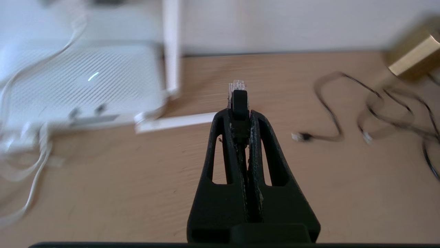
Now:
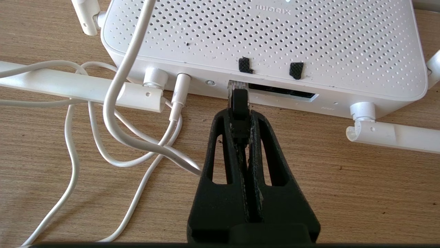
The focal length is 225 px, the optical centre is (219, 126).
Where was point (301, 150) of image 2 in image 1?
[124, 142]
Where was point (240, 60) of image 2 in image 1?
[72, 109]
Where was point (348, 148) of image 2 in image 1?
[148, 135]
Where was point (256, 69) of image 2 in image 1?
[82, 111]
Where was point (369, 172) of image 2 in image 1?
[159, 144]
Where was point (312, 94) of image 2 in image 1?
[117, 115]
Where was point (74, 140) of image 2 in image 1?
out of view
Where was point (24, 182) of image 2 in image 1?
out of view
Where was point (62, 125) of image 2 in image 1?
out of view
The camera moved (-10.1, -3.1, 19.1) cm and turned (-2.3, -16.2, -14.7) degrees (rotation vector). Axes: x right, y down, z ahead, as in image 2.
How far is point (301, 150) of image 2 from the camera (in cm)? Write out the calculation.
Same point in image 1: (124, 142)
Lens distortion: small
Corrected for the turn = (124, 142) rotated by (2.3, 16.2, 14.7) degrees = (192, 117)
Shift in x = 192 − 301 = -109 px
Pixels from centre = 192 − 219 = -27 px
Depth = (focal length × move right − pixels from centre × move ahead) ÷ shift = (225 × (-10.1) − (-27) × 19.1) ÷ (-109) = (-2272.5 − (-515.7)) ÷ (-109) = -1756.8 ÷ (-109) = 16.1 cm
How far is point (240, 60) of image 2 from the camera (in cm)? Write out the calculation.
Same point in image 1: (72, 109)
Lens distortion: small
Corrected for the turn = (72, 109) rotated by (2.3, 16.2, 14.7) degrees = (158, 78)
Shift in x = 158 − 240 = -82 px
Pixels from centre = 158 − 219 = -61 px
Depth = (focal length × move right − pixels from centre × move ahead) ÷ shift = (225 × (-10.1) − (-61) × 19.1) ÷ (-82) = (-2272.5 − (-1165.1)) ÷ (-82) = -1107.4 ÷ (-82) = 13.5 cm
